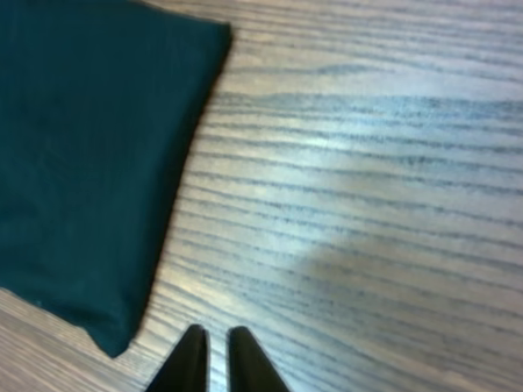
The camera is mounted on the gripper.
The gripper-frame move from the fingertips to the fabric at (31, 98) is 11.4 cm to the left, 3.7 cm up and 16.5 cm forward.
